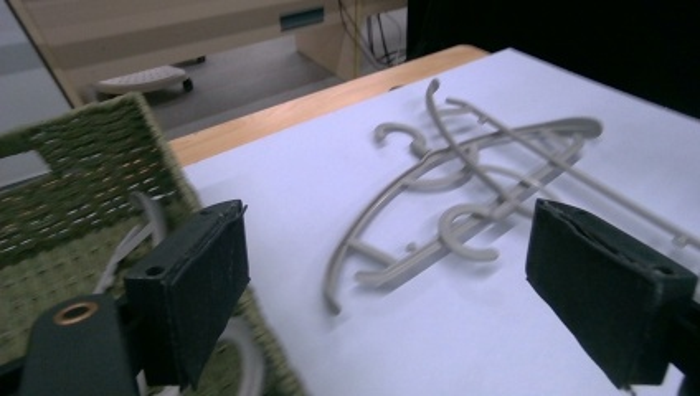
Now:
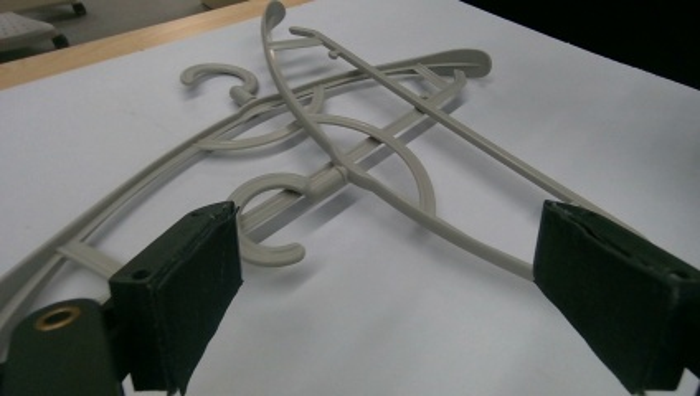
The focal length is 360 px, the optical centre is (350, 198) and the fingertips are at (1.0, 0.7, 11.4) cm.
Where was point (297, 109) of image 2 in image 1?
[468, 160]
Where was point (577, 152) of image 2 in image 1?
[680, 198]
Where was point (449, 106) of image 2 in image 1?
[570, 160]
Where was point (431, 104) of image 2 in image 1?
[558, 158]
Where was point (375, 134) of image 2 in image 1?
[524, 179]
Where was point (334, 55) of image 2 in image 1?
[483, 120]
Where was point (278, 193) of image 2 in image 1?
[468, 217]
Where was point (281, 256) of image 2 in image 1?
[485, 254]
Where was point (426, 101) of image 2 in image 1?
[555, 156]
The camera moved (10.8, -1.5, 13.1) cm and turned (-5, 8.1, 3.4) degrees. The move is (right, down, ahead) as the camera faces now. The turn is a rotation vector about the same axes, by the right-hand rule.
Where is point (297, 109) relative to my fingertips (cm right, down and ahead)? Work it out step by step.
Match in image 1: (468, 160)
Lens distortion: small
Corrected for the turn = (468, 160) rotated by (5, -8.1, -3.4) degrees = (412, 124)
Parallax in x = 412 − 297 = 115 px
Pixels from centre = 412 − 350 = 62 px
Depth = (focal length × move right − pixels from centre × move ahead) ÷ parallax = (360 × 10.8 − 62 × 13.1) ÷ 115 = (3888 − 812.2) ÷ 115 = 3075.8 ÷ 115 = 26.7 cm
Right of the camera = (x − centre x) × depth ÷ focal length = (297 − 350) × 26.7 ÷ 360 = -3.9 cm
Down from the camera = (y − centre y) × depth ÷ focal length = (109 − 198) × 26.7 ÷ 360 = -6.6 cm
From the fingertips = (right, down, depth) − fingertips = (-3.9, -6.6, 26.7) − (1.0, 0.7, 11.4) = (-4.9, -7.3, 15.3) cm
Would closing now pinch that exact spot? no
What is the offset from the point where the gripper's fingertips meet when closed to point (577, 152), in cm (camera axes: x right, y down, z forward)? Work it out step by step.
Match in image 1: (680, 198)
Lens distortion: small, but the point shifts too little to triangulate reliably
Estimated depth ≈ 29.1 cm
Right of the camera ≈ 18.5 cm
Down from the camera ≈ -3.7 cm
From the fingertips = (right, down, depth) − fingertips = (18.5, -3.7, 29.1) − (1.0, 0.7, 11.4) = (17.5, -4.4, 17.7) cm
Would closing now pinch that exact spot? no
